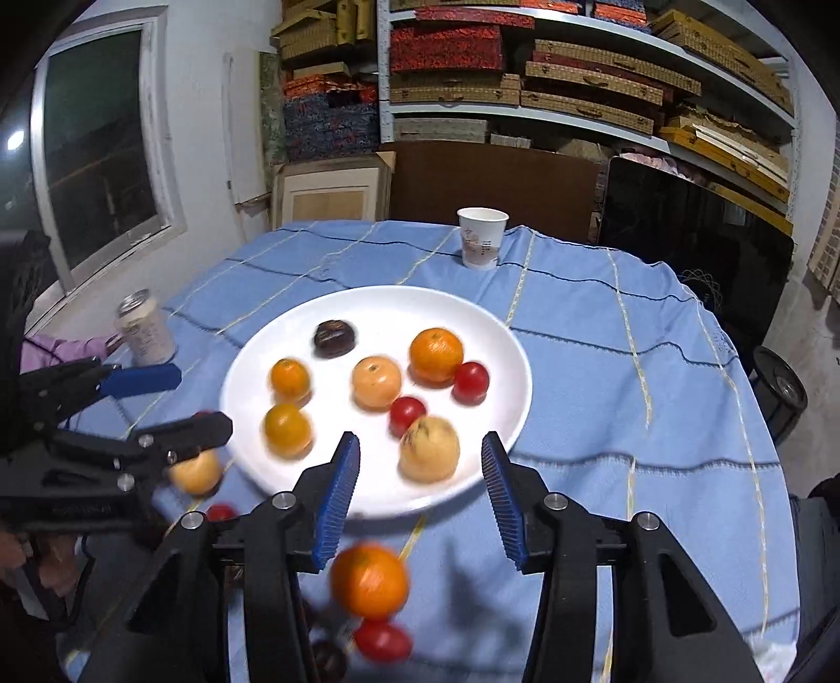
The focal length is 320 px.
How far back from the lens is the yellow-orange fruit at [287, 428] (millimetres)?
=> 207 mm
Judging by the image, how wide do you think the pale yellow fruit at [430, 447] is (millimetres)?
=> 39 mm
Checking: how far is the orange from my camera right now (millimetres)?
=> 134 mm
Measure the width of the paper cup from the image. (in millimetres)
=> 60 mm
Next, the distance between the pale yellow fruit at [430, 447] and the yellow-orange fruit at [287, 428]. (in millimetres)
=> 100 mm
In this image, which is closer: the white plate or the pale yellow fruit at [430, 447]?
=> The pale yellow fruit
